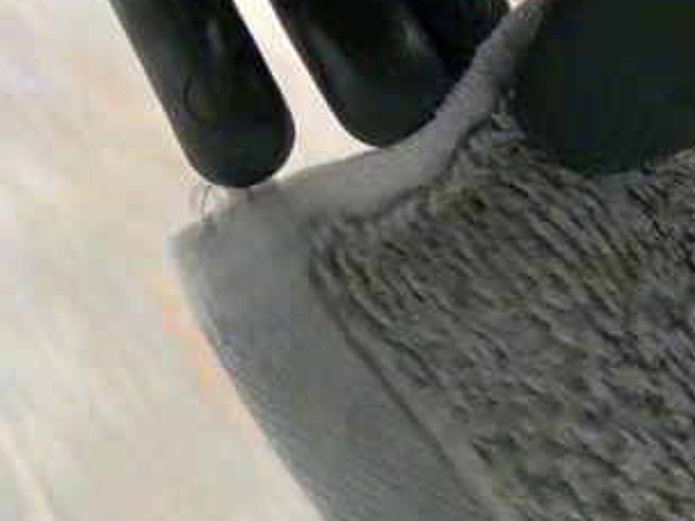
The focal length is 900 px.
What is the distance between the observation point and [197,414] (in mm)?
564

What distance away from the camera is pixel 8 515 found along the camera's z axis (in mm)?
566

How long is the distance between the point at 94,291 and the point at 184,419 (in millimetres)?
99

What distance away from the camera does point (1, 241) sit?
601mm

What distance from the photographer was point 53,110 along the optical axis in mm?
602

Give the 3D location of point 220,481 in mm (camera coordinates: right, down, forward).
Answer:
(-70, 126, 553)

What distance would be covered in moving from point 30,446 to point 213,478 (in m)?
0.110

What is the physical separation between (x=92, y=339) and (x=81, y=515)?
3.95 inches

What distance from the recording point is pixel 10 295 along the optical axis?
0.594 meters

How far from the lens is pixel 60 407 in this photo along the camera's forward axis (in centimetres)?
57.6

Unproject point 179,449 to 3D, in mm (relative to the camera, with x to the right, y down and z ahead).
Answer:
(-95, 108, 561)

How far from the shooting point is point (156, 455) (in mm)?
561

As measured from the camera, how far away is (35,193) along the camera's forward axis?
1.984 ft

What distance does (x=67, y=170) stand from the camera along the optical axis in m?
0.599

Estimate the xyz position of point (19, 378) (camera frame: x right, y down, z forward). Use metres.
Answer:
(-0.192, 0.068, 0.583)
